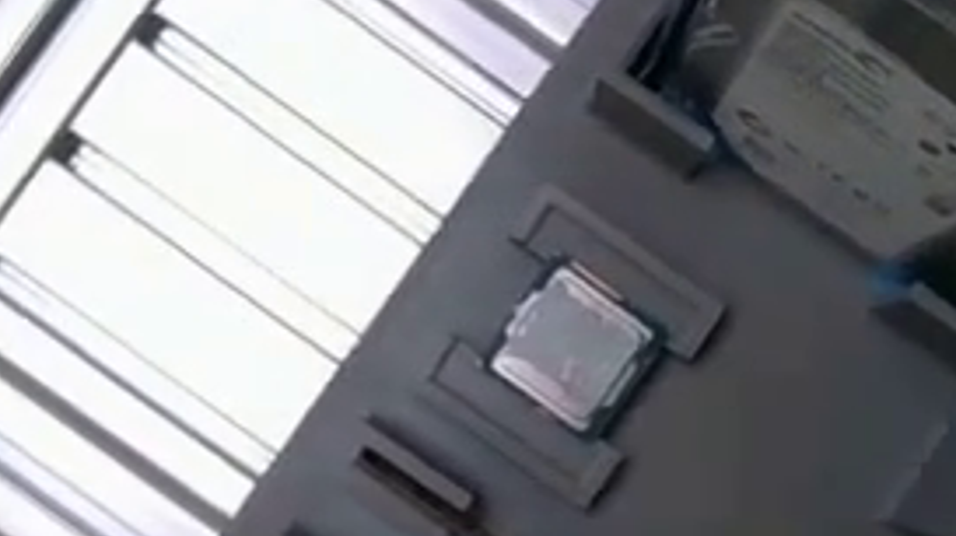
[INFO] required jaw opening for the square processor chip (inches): 1.4
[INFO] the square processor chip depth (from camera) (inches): 14.1
